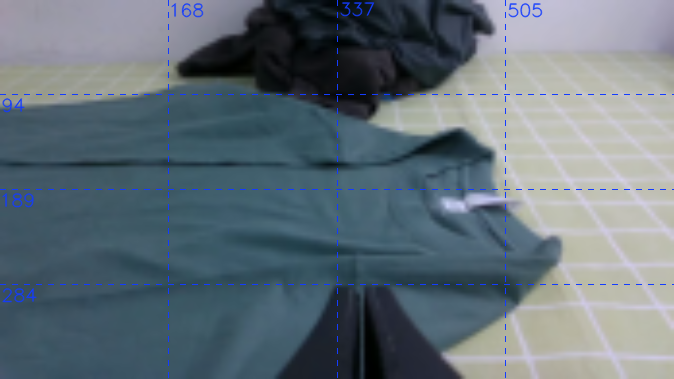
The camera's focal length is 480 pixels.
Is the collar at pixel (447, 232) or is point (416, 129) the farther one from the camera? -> From the camera's viewpoint, the farther of the collar at pixel (447, 232) and point (416, 129) is point (416, 129).
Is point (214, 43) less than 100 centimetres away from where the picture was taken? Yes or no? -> Yes
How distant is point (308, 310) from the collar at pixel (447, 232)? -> Taking depth into account, the collar at pixel (447, 232) and point (308, 310) are 12.4 centimetres apart.
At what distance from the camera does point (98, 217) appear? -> The z-distance from the camera to point (98, 217) is 39.4 centimetres.
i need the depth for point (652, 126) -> Point (652, 126) appears at a camera distance of 53.0 centimetres.
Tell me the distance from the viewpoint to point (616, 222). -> In camera coordinates, point (616, 222) has a depth of 39.1 centimetres.
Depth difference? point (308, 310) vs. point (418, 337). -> Compared with point (418, 337), point (308, 310) is farther from the lens by 21.8 centimetres.
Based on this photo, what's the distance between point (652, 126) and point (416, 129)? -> Between point (652, 126) and point (416, 129), the distance is 25.9 centimetres.
